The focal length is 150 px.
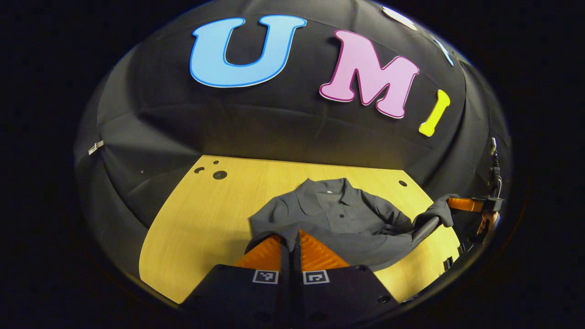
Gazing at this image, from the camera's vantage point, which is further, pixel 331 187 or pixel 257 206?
pixel 331 187

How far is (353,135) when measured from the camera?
0.504 meters

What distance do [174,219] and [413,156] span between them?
1.059m

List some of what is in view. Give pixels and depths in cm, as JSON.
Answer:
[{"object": "grey polo shirt", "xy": [338, 214], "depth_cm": 40.5}, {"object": "wooden table", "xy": [205, 219], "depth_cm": 31.0}]

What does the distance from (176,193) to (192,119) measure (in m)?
0.294

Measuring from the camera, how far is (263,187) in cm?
47.3

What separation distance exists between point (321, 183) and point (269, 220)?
0.258 meters

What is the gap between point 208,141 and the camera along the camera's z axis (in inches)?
19.82

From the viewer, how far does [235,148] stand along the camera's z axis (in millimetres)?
545

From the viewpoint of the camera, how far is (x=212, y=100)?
0.363m

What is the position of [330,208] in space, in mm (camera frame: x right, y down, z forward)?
(119, 143, 425)

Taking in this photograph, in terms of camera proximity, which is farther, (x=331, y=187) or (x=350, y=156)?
(x=350, y=156)

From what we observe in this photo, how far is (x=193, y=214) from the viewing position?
31.1cm

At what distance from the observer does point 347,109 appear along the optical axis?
16.57 inches

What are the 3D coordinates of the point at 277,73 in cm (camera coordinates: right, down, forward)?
(-4.1, -29.5, 32.3)

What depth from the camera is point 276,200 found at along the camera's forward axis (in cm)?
42.0

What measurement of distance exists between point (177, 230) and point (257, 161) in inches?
16.81

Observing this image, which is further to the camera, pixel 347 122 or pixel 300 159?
pixel 300 159
